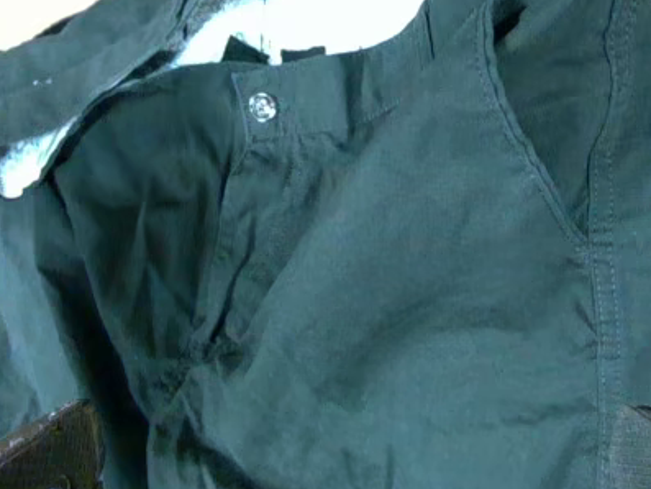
Along the camera's viewing axis, the surface at (181, 166) is 13.2 inches out.
The z-distance from the camera to the surface at (637, 105) is 8.2 inches.
The surface at (181, 166) and the surface at (69, 304) are 4.6 inches apart.
Between the surface at (346, 59) and the surface at (69, 304), the lens is nearest to the surface at (346, 59).
Looking through the camera, the surface at (253, 273) is about 12.5 inches away.
